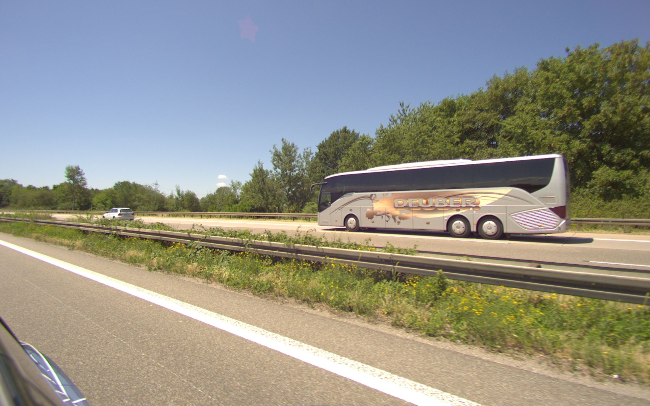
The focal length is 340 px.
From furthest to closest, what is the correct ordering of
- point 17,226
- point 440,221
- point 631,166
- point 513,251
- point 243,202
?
point 243,202 > point 17,226 > point 440,221 > point 631,166 > point 513,251

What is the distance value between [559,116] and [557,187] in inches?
535

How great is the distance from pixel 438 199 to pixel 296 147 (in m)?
26.7

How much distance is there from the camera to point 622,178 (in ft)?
39.5

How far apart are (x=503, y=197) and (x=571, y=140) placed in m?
13.7

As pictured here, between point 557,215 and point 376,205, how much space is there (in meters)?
8.13

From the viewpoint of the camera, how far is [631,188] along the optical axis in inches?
468

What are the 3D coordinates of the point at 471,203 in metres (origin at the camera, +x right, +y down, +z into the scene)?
(6.87, 0.08, 15.36)

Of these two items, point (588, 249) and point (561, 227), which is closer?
point (588, 249)

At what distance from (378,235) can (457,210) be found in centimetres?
395

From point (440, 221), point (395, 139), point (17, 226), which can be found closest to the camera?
point (440, 221)

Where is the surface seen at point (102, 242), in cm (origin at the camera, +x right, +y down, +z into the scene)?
(-838, 153, 1298)

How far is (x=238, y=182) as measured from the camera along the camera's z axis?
53.9 metres

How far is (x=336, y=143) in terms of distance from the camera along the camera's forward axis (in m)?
63.5

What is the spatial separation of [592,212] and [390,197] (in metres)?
8.39

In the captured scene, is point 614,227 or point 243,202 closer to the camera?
point 614,227

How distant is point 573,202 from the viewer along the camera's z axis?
12938 mm

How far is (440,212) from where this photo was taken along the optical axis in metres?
16.2

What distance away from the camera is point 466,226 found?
50.8 ft

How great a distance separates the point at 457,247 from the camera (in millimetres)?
12350

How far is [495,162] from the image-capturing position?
14.6 metres

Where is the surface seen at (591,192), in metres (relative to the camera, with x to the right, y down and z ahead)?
(10.14, -0.34, 12.60)

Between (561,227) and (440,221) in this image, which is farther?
(440,221)
